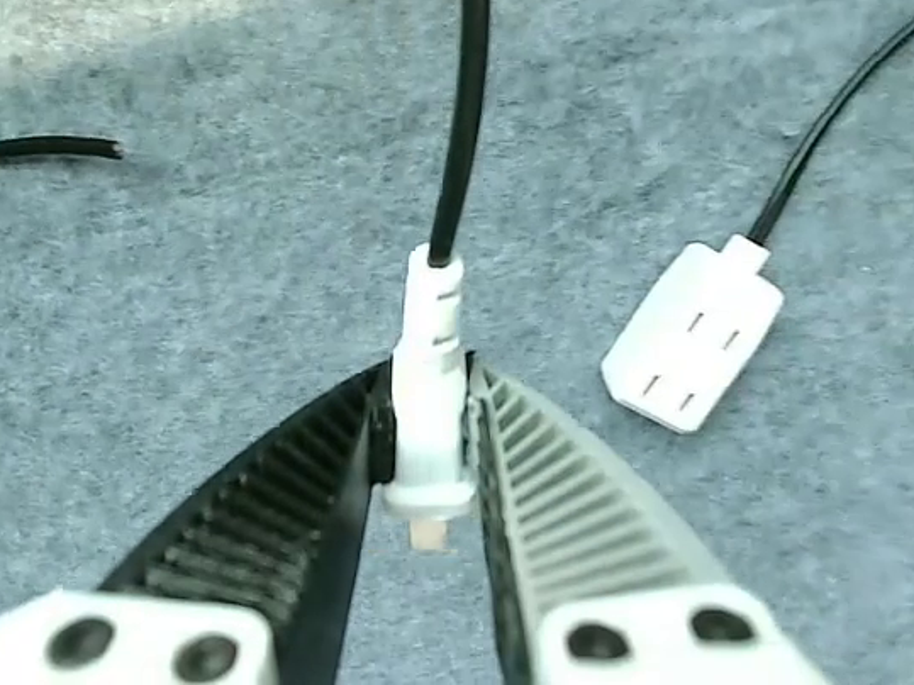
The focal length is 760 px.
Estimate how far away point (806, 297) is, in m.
0.227
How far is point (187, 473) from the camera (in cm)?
25.2
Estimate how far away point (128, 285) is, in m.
0.231
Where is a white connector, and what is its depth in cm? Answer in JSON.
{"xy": [704, 319], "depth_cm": 21.0}
